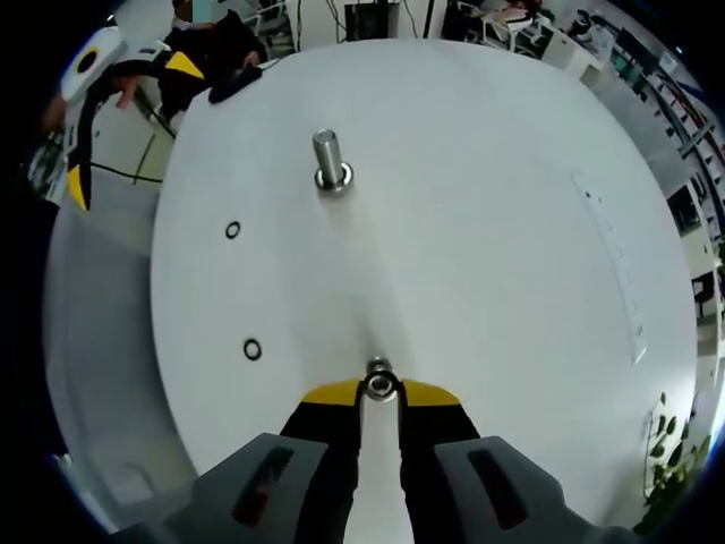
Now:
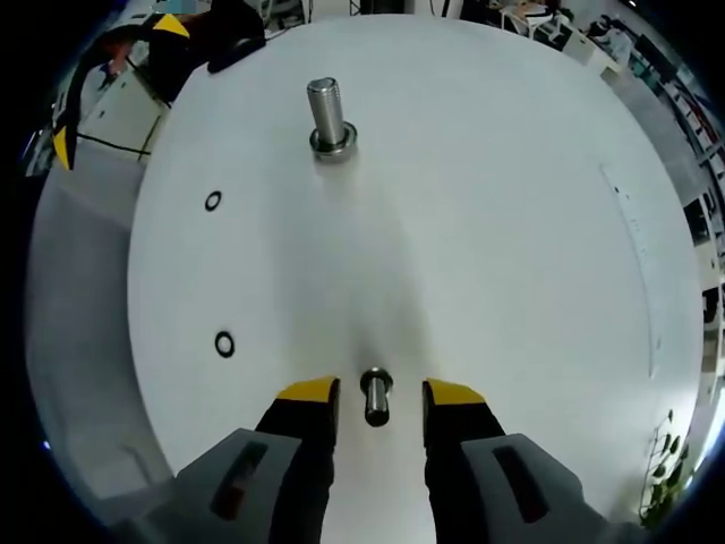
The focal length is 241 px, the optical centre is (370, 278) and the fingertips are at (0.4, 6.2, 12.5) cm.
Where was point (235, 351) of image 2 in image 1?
[262, 355]
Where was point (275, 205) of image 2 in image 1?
[288, 234]
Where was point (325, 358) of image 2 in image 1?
[337, 361]
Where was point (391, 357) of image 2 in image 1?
[391, 358]
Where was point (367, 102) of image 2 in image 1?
[359, 130]
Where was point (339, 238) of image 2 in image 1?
[343, 261]
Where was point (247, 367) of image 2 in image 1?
[272, 368]
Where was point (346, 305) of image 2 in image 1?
[349, 315]
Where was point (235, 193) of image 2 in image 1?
[249, 220]
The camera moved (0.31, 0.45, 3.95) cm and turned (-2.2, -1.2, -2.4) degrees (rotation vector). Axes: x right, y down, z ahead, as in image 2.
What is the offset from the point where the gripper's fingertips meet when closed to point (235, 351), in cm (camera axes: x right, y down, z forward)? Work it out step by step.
Match in image 1: (262, 355)
Lens distortion: too large to triangulate
Depth: about 14.1 cm
Right of the camera: about -9.2 cm
Down from the camera: about 5.0 cm
Offset = (right, down, depth) - fingertips = (-9.2, 5.0, 14.1) - (0.4, 6.2, 12.5) = (-9.6, -1.2, 1.6) cm
If I closed now, would that point be between the fingertips? no
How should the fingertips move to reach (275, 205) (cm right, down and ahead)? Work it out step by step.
Match in image 1: (288, 234)
Lens distortion: too large to triangulate
Depth: about 16.0 cm
Right of the camera: about -6.9 cm
Down from the camera: about -5.3 cm
Offset = (right, down, depth) - fingertips = (-6.9, -5.3, 16.0) - (0.4, 6.2, 12.5) = (-7.3, -11.5, 3.5) cm
If I closed now, would that point be between the fingertips? no
